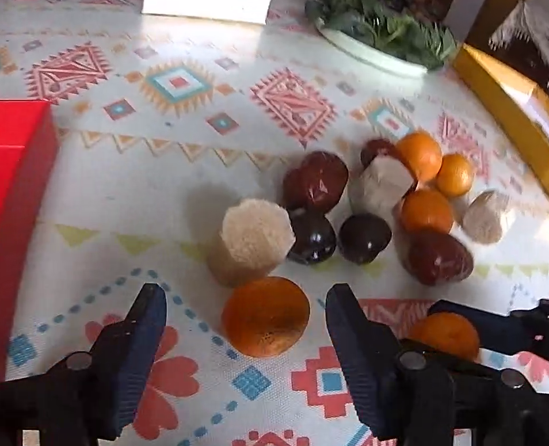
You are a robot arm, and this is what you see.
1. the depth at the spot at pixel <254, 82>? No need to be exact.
about 28 cm
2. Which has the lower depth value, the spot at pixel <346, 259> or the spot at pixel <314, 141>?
the spot at pixel <346, 259>
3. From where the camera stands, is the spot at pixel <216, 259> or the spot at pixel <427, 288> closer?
the spot at pixel <216, 259>
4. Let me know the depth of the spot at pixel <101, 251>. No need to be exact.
about 15 cm
